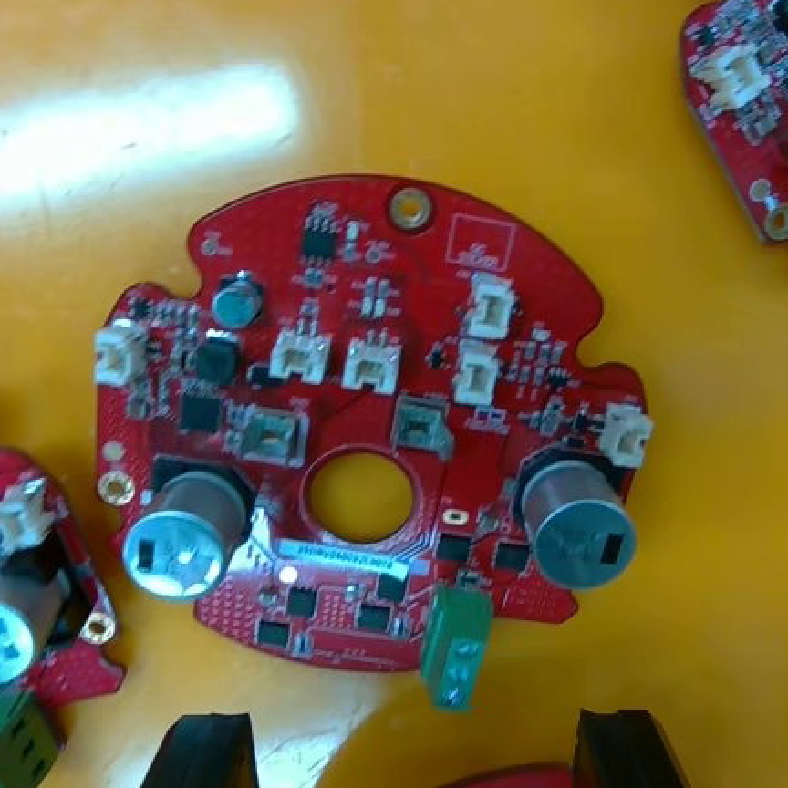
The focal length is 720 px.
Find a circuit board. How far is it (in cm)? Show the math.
Location: (365, 433)
Edges: (97, 424), (653, 424)
Size in the image = 653 - 97 = 556 px
True size ≈ 9.1 cm
Depth = focal length · true size / size in the image = 720 · 9.1 / 556 = 11.8 cm
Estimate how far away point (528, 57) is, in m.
0.12
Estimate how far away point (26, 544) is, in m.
0.11
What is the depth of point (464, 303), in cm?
11.3
